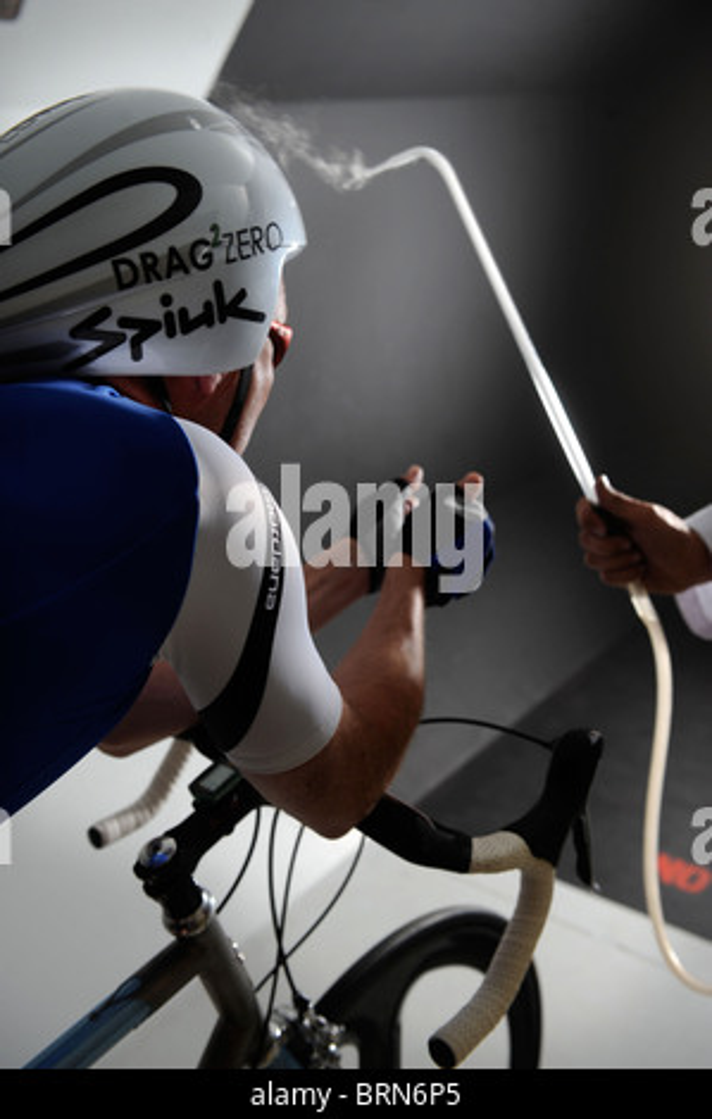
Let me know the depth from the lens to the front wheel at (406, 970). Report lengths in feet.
5.9 feet
